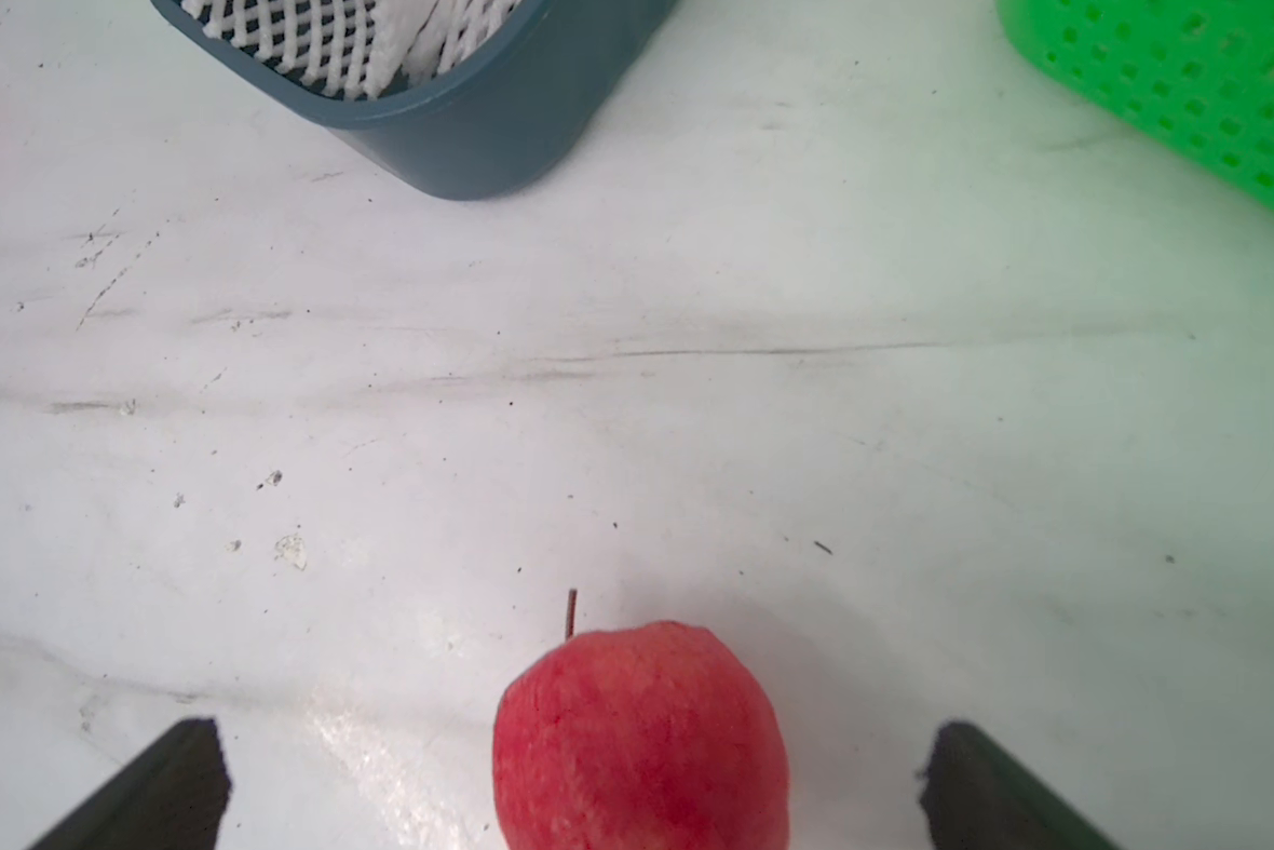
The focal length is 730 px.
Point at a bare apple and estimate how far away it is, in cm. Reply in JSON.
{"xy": [641, 821], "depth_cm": 12.5}
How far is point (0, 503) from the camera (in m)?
0.28
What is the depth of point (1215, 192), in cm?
17.8
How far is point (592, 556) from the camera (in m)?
0.20
